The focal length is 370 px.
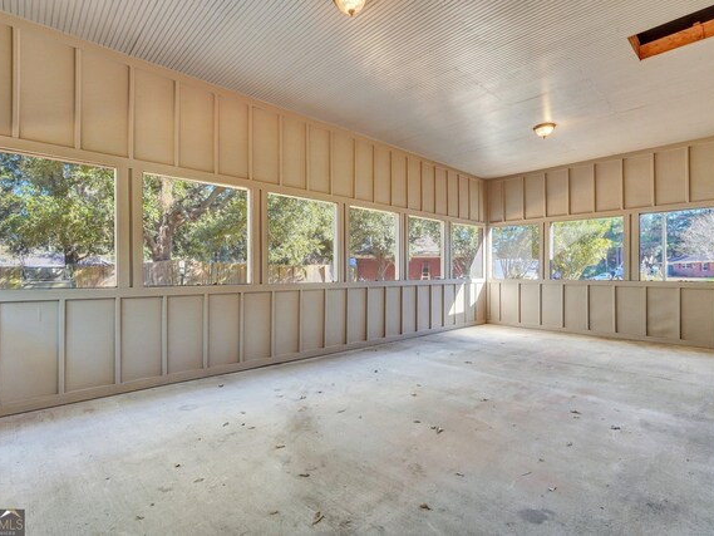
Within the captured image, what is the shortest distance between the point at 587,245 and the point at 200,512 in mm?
8769

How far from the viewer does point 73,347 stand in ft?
12.6

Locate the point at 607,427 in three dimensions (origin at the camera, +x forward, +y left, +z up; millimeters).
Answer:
(3351, -2215, -1409)

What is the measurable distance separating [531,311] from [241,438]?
26.1 feet

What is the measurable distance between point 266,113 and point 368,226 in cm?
266

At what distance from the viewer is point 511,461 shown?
107 inches

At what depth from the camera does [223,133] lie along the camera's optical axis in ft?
16.4

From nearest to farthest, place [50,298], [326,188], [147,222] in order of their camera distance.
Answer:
1. [50,298]
2. [147,222]
3. [326,188]

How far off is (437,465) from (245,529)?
1.36 metres

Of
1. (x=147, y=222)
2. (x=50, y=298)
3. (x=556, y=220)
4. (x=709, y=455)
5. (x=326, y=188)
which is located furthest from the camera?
(x=556, y=220)

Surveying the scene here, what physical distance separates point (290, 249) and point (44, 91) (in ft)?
11.0

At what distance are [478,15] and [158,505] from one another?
4.65 metres

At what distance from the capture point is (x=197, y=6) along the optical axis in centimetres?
341

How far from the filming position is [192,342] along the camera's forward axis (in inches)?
185

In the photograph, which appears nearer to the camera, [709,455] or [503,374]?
[709,455]

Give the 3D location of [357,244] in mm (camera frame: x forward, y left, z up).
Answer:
(6760, 8, 436)

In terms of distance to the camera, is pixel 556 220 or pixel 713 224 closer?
pixel 713 224

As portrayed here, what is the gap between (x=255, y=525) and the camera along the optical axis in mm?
1987

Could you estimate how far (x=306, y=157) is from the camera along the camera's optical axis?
5.91m

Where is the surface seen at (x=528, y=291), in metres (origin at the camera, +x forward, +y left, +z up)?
(9.14, -4.16, -0.58)

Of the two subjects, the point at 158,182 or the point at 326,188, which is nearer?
the point at 158,182

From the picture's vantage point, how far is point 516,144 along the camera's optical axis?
7.14 metres

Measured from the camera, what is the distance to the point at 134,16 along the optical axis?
3.55 m
